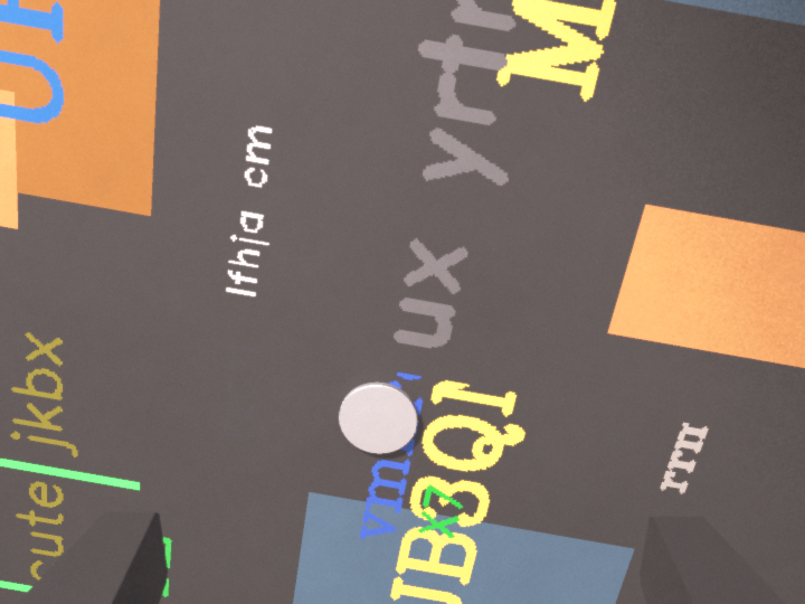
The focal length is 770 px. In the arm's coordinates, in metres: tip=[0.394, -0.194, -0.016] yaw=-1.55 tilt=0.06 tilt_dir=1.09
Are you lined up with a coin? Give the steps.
Coin: at (378, 417)
Spot straight below the gripper: (421, 341)
Gap right in the image ≈ -0.010 m
Gap up in the image ≈ -0.022 m
Image right, in the arm's axes = (cos(yaw), sin(yaw)) = (cos(-1.55), sin(-1.55)) = (0.021, -1.000)
Image up, in the arm's axes = (-sin(yaw), cos(yaw)) = (1.000, 0.021)
Move = gap right · image right + gap up · image up = -0.010 · (0.021, -1.000) + (-0.022) · (1.000, 0.021) = (-0.022, 0.010) m
Target = tip + move = (0.394, -0.194) + (-0.022, 0.010) = (0.372, -0.184) m
Distance to move = √((-0.022)² + 0.010²) = 0.024 m
Lined up (within 0.02 m)? 0.024 ≥ 0.02, so no
